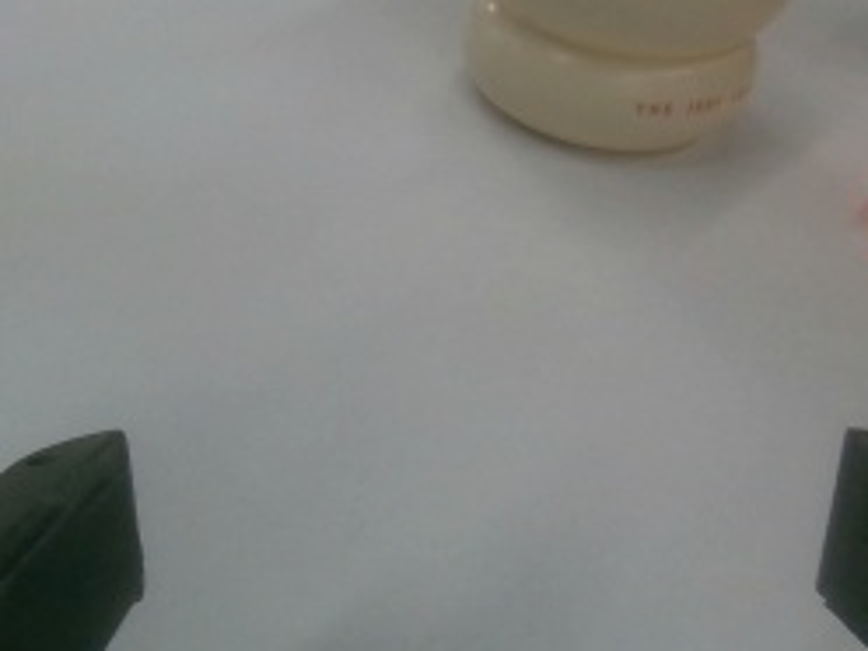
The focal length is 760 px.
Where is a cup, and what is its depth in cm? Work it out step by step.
Position in the image: (617, 71)
Opposite edges: (467, 71), (754, 71)
Apparent span = 754 − 467 = 287 px
True span ≈ 9.4 cm
Depth = focal length × true span / apparent span = 760 × 9.4 / 287 = 24.9 cm
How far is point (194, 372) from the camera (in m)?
0.182
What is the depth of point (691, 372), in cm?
19.5
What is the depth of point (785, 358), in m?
0.200
